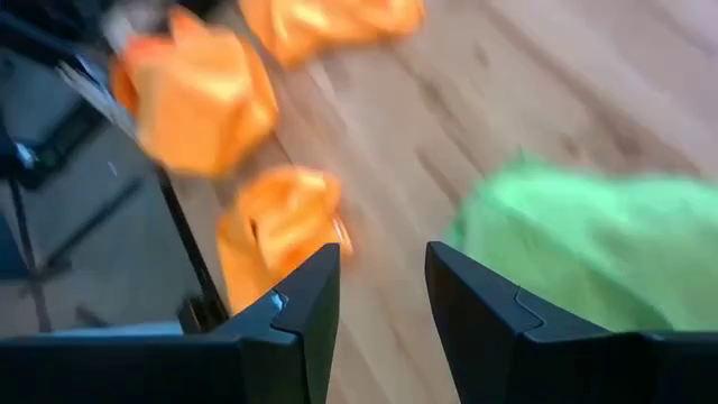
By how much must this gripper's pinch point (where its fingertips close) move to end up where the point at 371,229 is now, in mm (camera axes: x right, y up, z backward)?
(8, -16, -321)

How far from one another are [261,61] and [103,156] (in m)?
0.452

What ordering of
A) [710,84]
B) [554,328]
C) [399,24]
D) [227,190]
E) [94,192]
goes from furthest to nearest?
[94,192], [227,190], [399,24], [710,84], [554,328]

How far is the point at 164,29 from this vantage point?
575 mm

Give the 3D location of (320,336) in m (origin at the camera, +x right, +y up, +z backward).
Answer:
(-0.007, -0.027, -0.071)

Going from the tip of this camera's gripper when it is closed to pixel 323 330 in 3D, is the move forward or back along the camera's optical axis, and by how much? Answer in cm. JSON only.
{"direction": "back", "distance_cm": 3.5}

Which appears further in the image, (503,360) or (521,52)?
(521,52)

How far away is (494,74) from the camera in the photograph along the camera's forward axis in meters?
0.408

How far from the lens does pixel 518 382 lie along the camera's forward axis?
6.0cm

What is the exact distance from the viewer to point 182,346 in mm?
33

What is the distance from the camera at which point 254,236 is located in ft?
1.433

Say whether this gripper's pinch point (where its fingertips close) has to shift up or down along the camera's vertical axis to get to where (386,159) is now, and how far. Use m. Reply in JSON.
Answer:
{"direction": "up", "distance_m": 0.066}

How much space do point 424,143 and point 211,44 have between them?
0.282 m

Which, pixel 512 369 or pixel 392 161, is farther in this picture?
pixel 392 161

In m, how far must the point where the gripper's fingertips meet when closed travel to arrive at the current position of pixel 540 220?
0.173

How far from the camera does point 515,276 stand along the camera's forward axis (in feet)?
0.752

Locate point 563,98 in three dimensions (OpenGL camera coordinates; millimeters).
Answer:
(216, 105, -377)

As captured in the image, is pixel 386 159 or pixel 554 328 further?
pixel 386 159

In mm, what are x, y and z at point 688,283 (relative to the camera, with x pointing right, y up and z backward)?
(184, -46, -200)

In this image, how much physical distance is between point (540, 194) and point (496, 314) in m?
0.229

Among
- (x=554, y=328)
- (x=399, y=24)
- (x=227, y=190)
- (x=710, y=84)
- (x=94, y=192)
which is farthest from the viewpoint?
(x=94, y=192)

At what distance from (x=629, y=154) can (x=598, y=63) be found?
10.0cm

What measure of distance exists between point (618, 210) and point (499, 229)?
7.4 centimetres

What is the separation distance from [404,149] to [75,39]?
53.2 centimetres

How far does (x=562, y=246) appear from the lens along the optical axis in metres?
0.226

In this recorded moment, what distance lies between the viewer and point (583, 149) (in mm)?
361

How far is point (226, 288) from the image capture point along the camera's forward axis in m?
0.490
